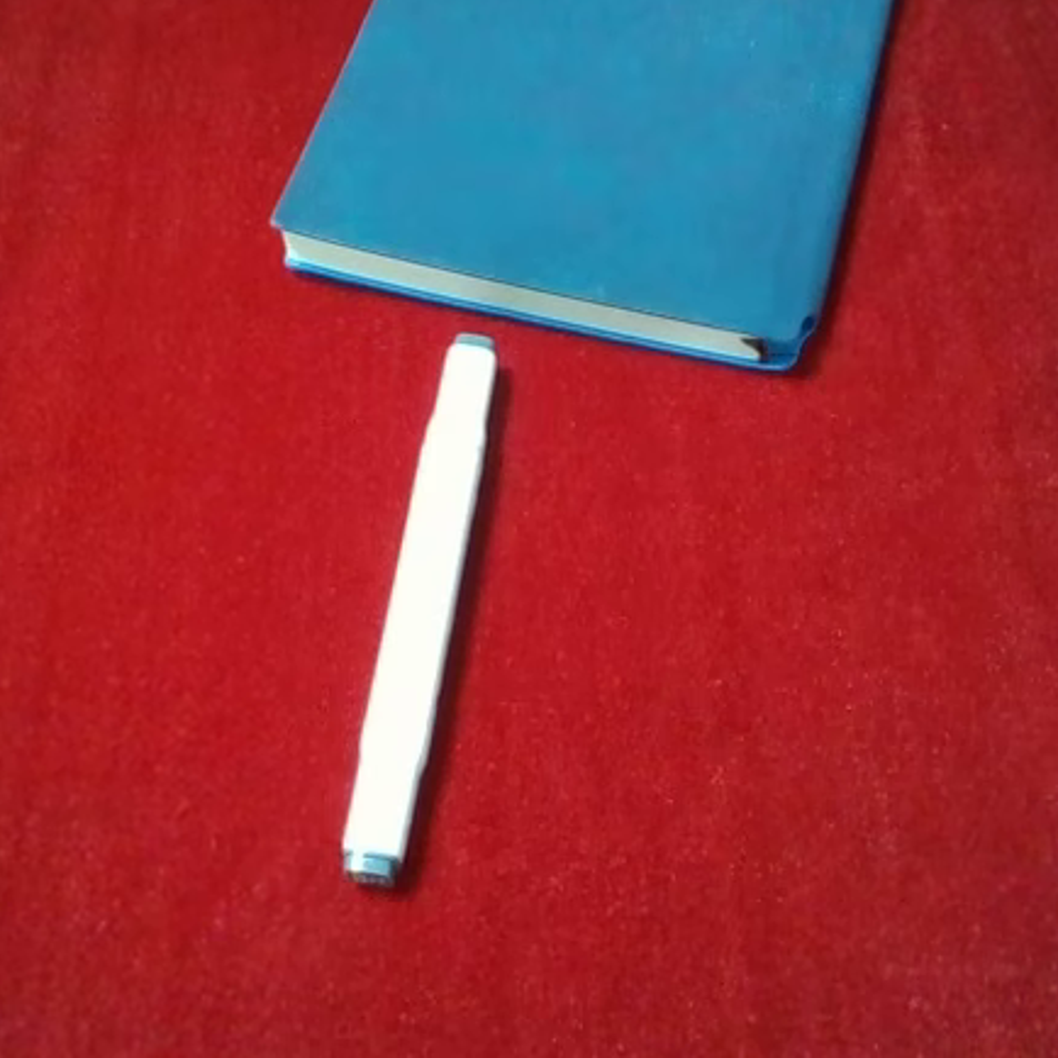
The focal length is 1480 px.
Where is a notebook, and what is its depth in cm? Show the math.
Location: (591, 130)
Endpoints: (359, 30), (860, 135)
Size in the image = sqrt((860 - 359)^2 + (135 - 30)^2) = 512 px
True size ≈ 15.7 cm
Depth = focal length * true size / size in the image = 1480 * 15.7 / 512 = 45.4 cm
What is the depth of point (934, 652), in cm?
36.9
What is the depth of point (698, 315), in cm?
40.8
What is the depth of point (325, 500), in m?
0.403
